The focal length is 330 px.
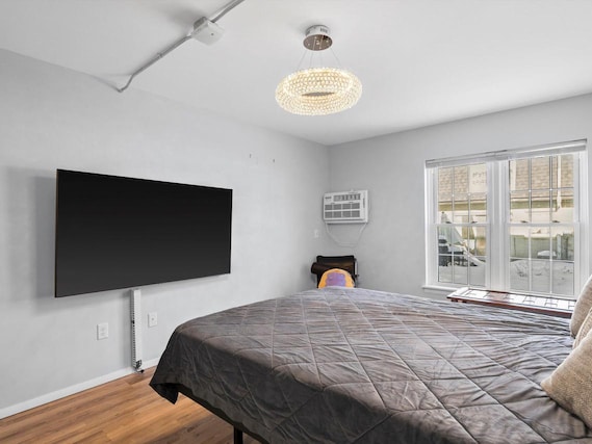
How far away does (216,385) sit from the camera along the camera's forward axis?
1552 mm

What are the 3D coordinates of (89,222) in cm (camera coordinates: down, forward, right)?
(0, 250, -158)

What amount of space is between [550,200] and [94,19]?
4.17 metres

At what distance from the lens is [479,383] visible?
118cm

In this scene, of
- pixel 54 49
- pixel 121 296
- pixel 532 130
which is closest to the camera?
pixel 54 49

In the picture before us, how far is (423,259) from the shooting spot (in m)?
4.05

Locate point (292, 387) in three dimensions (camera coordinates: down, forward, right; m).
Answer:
(0.64, 1.28, -0.01)

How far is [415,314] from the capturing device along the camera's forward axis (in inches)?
80.6

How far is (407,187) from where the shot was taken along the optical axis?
13.7 ft

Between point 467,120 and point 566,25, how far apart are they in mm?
1758

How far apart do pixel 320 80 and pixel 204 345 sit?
159cm

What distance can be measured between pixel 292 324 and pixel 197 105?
8.18ft

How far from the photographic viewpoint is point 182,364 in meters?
1.78

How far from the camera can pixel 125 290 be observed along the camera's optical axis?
2855 mm

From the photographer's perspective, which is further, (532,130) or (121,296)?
(532,130)

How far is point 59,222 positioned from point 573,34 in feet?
12.0

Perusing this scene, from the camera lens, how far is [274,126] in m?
4.02

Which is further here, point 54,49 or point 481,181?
point 481,181

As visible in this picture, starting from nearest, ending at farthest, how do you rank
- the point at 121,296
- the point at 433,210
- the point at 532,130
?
the point at 121,296, the point at 532,130, the point at 433,210

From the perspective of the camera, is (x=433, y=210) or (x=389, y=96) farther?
(x=433, y=210)

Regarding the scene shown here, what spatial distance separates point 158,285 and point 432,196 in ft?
10.8

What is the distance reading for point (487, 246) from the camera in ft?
12.2

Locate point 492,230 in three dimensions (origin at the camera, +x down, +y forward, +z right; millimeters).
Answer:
(93, 3686, 2177)
